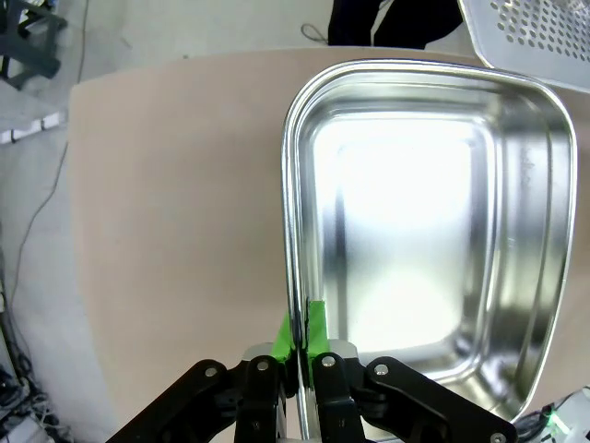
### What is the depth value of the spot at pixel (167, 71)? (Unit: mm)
approx. 376 mm

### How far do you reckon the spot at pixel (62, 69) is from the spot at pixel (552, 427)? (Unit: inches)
approx. 91.3 in

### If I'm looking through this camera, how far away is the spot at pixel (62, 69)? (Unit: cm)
approx. 122.6 cm

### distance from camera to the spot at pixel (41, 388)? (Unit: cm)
approx. 135.6 cm

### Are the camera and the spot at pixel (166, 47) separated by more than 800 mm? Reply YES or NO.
YES

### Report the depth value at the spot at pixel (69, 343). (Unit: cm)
approx. 133.3 cm

